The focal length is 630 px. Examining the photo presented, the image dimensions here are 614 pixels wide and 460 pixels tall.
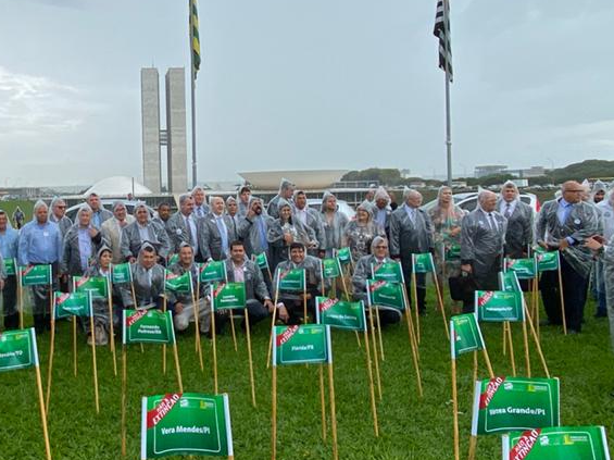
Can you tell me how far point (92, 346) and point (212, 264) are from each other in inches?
120

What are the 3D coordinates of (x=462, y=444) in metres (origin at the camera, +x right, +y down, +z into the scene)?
(1.21, 1.75, 5.69)

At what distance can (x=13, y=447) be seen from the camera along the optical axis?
16.9ft

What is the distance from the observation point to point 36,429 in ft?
18.3

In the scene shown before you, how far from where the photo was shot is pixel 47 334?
9.16 metres

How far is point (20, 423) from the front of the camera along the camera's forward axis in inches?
221

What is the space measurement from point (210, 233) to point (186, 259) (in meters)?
1.72

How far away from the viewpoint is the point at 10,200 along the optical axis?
3931 centimetres

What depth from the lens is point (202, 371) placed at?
24.7ft

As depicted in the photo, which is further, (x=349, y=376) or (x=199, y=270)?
(x=199, y=270)

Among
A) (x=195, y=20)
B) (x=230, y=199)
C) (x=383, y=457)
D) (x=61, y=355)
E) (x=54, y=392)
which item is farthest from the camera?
(x=195, y=20)

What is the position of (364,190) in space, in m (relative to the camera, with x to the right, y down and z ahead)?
(1.47, -1.12, 18.50)

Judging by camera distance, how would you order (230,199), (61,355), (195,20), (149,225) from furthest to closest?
(195,20) > (230,199) > (149,225) > (61,355)

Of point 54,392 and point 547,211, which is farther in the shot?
point 547,211

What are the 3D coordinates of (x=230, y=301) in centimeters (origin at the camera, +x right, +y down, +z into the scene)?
(-89, 81, 715)

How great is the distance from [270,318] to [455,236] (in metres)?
3.21

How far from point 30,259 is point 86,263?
2.76 ft

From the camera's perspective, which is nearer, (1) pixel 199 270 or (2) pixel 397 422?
(2) pixel 397 422

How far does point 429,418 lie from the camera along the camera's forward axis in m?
6.24

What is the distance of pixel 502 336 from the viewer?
9223 millimetres

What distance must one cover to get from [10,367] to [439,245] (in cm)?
759

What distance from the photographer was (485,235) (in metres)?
9.17

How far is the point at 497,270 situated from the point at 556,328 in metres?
1.43
